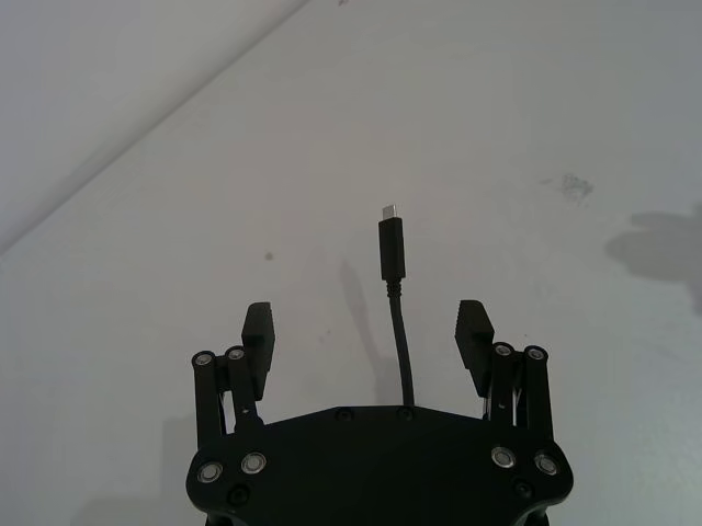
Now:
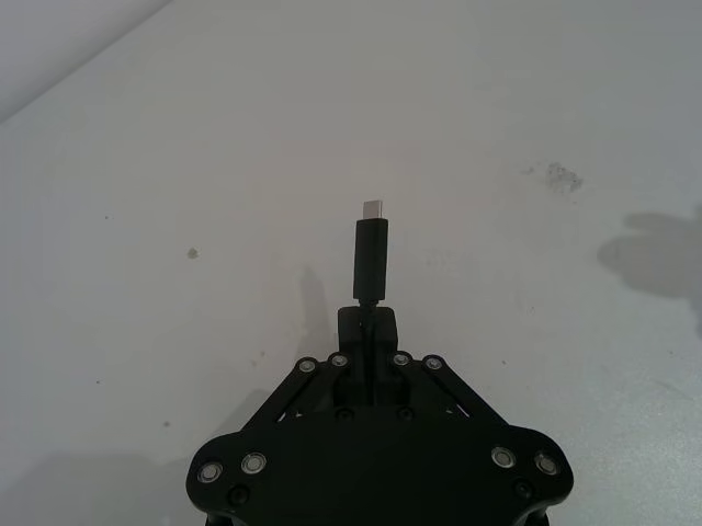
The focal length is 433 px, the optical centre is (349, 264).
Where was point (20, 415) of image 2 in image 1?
[144, 384]
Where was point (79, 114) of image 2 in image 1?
[173, 154]
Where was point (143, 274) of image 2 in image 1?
[229, 277]
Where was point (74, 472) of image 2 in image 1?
[185, 427]
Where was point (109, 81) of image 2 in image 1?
[195, 126]
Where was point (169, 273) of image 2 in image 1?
[250, 275]
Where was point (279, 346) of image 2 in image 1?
[340, 330]
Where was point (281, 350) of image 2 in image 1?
[342, 332]
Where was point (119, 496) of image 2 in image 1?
hidden
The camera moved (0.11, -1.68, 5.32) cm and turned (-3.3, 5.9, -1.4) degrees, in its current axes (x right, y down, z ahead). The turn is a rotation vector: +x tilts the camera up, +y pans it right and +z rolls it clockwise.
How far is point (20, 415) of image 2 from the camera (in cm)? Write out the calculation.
Match in image 1: (144, 384)
Lens distortion: small
Without the rotation = (144, 384) rotated by (3.3, -5.9, 1.4) degrees = (87, 358)
Parallax in x = 87 - 20 = 67 px
Pixels from centre = 87 - 349 = -262 px
Depth = (focal length × move right - pixels from centre × move ahead) / parallax = (433 × 0.11 - (-262) × 5.32) / 67 = (47.63 - (-1393.84)) / 67 = 1441.47 / 67 = 21.5 cm
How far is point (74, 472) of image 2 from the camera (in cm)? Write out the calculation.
Match in image 1: (185, 427)
Lens distortion: small
Without the rotation = (185, 427) rotated by (3.3, -5.9, 1.4) degrees = (132, 401)
Parallax in y = 401 - 472 = -71 px
Pixels from centre = 401 - 264 = 137 px
Depth = (focal length × move down - pixels from centre × move ahead) / parallax = (433 × (-1.68) - 137 × 5.32) / (-71) = (-727.44 - 728.84) / (-71) = -1456.28 / (-71) = 20.5 cm
